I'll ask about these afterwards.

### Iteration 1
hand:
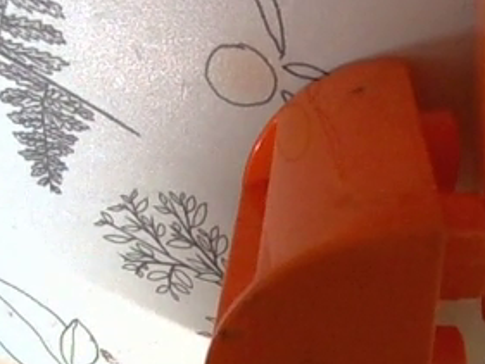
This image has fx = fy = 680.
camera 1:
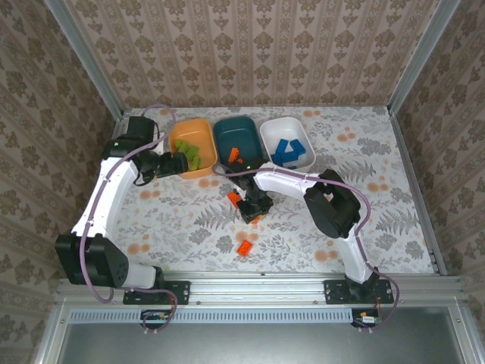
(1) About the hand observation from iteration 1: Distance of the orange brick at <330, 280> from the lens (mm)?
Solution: 52 mm, roughly.
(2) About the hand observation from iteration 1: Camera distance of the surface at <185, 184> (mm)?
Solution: Its depth is about 89 mm.

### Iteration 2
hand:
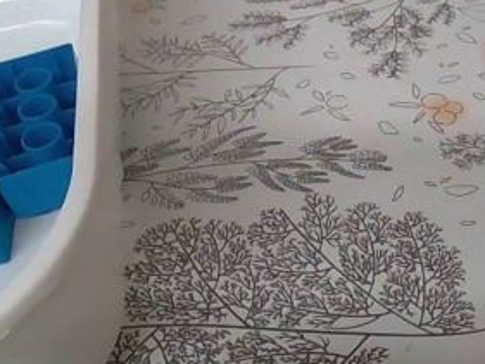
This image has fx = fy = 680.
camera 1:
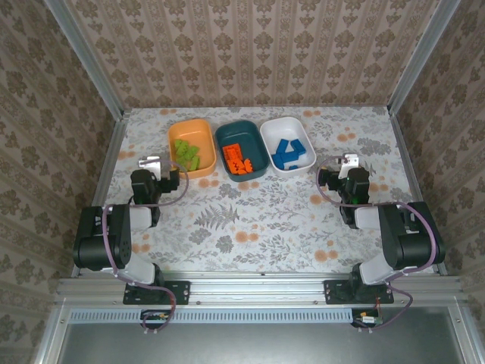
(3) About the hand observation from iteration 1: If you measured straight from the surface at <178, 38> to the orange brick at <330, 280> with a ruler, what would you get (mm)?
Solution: It comes to 38 mm.
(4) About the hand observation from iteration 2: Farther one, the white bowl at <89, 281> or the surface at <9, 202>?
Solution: I'd go with the surface at <9, 202>.
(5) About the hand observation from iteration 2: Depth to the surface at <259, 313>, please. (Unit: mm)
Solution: The depth is 202 mm.
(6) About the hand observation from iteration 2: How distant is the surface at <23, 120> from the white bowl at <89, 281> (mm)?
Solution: It comes to 95 mm.
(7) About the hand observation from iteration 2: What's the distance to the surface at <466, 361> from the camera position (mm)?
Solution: The depth is 180 mm.
